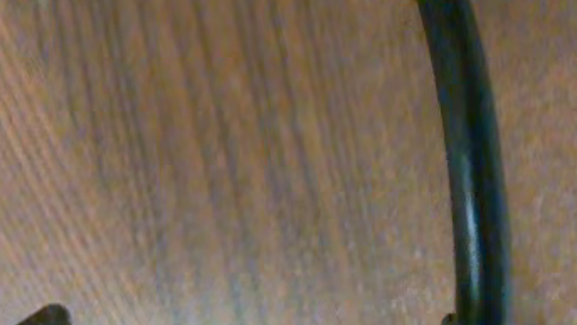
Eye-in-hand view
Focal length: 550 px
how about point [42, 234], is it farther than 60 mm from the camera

Yes

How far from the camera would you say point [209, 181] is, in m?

0.13 m, roughly.

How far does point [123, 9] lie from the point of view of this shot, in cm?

Close to 11 cm.

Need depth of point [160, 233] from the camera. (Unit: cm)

The camera is 13 cm from point [160, 233].

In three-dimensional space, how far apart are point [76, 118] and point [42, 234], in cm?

Just about 3 cm.

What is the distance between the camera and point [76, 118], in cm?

Roughly 12 cm from the viewpoint.

